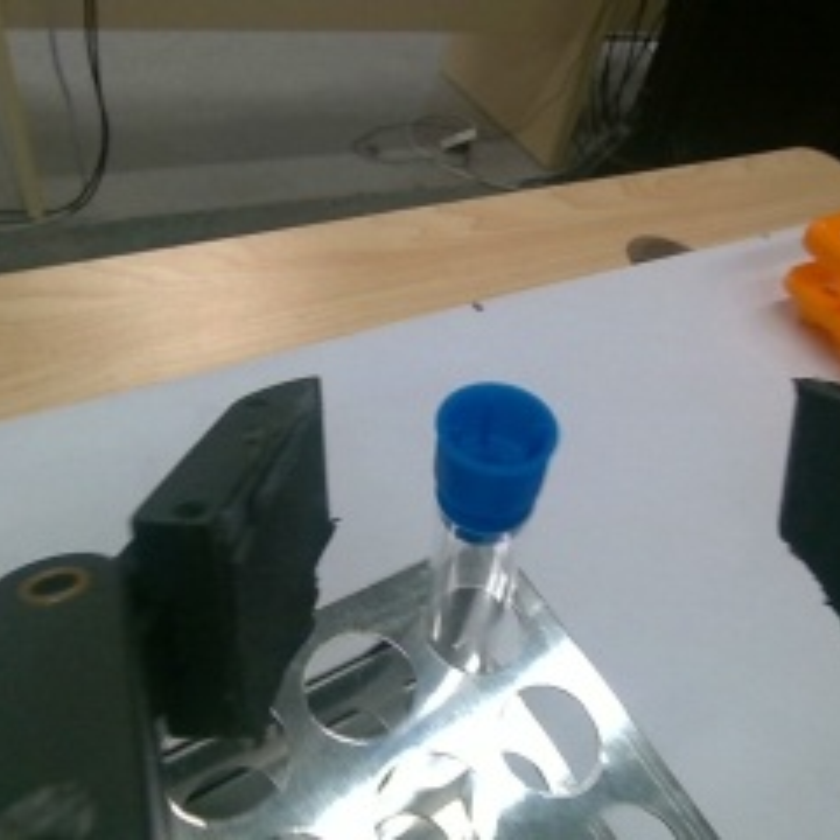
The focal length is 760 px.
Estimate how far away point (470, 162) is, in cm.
182.4
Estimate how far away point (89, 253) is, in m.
1.315
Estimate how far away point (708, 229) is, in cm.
45.7
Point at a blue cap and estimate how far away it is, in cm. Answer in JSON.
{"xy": [498, 425], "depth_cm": 10.0}
